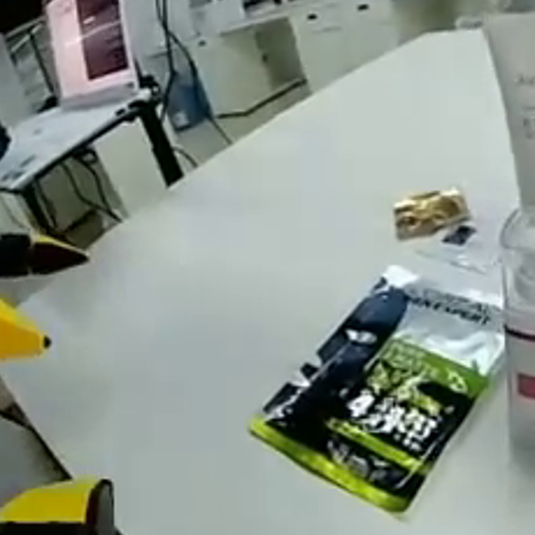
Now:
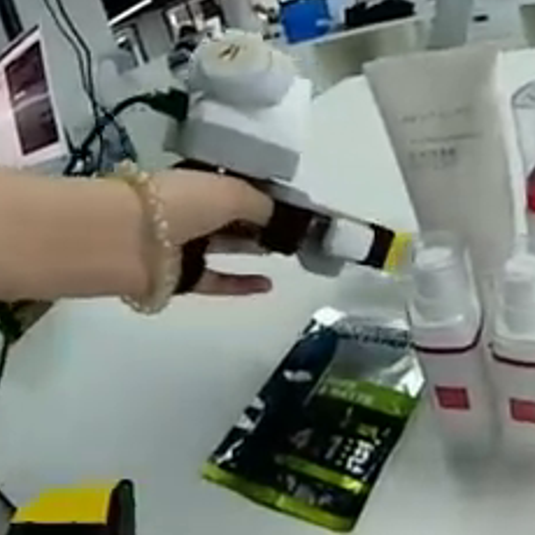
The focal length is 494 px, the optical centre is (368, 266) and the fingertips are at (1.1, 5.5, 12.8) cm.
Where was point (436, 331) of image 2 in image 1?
out of view
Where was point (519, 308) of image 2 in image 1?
out of view
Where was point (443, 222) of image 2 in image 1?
out of view
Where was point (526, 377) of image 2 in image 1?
out of view
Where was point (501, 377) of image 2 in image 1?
out of view
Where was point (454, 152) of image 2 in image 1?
out of view
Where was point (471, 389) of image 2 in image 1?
out of view
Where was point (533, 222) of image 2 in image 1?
out of view
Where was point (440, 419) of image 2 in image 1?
[514, 406]
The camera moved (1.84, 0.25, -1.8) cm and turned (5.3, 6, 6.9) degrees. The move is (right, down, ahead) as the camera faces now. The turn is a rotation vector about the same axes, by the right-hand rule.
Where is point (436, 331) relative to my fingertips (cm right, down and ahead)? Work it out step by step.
In image 1: out of view, so can't triangulate
Estimated depth ≈ 19.8 cm
Right of the camera = (x - centre x) * depth / focal length = (436 - 368) * 19.8 / 494 = 2.7 cm
Down from the camera = (y - centre y) * depth / focal length = (331 - 266) * 19.8 / 494 = 2.6 cm
Offset = (right, down, depth) - fingertips = (2.7, 2.6, 19.8) - (1.1, 5.5, 12.8) = (1.6, -2.9, 7.0) cm
Between the fingers? no
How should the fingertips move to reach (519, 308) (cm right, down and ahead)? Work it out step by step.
In image 1: out of view, so can't triangulate
Estimated depth ≈ 17.2 cm
Right of the camera ≈ 5.5 cm
Down from the camera ≈ 1.5 cm
Offset = (right, down, depth) - fingertips = (5.5, 1.5, 17.2) - (1.1, 5.5, 12.8) = (4.4, -4.0, 4.4) cm
Between the fingers? no
